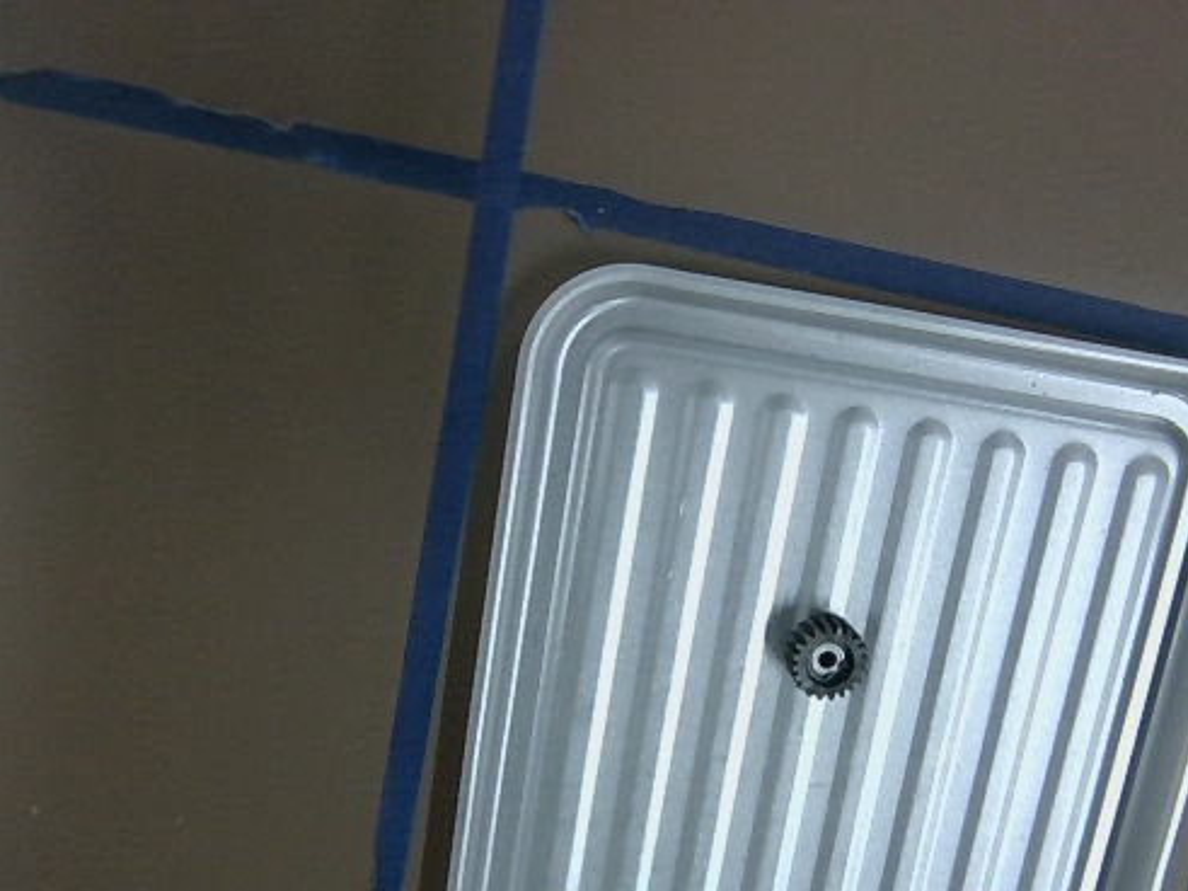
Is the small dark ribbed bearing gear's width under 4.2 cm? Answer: Yep
